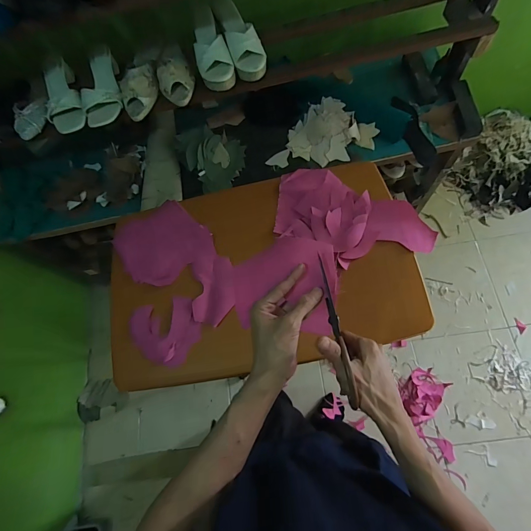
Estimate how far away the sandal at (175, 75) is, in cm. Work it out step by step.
Edge pixels: (163, 48), (187, 104)
Physical span: about 15.5 cm
Apparent span = sqrt((187 - 163)^2 + (104 - 48)^2) = 61 px
Focal length: about 320 px
Depth = focal length * physical span / apparent span = 320 * 15.5 / 61 = 81.3 cm
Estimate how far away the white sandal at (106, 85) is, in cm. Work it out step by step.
Edge pixels: (96, 51), (105, 125)
Physical span: about 19.1 cm
Apparent span = sqrt((105 - 96)^2 + (125 - 51)^2) = 75 px
Depth = focal length * physical span / apparent span = 320 * 19.1 / 75 = 81.5 cm
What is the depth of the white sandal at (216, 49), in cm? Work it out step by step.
Edge pixels: (196, 6), (227, 90)
Physical span: about 22.2 cm
Apparent span = sqrt((227 - 196)^2 + (90 - 6)^2) = 90 px
Depth = focal length * physical span / apparent span = 320 * 22.2 / 90 = 78.9 cm
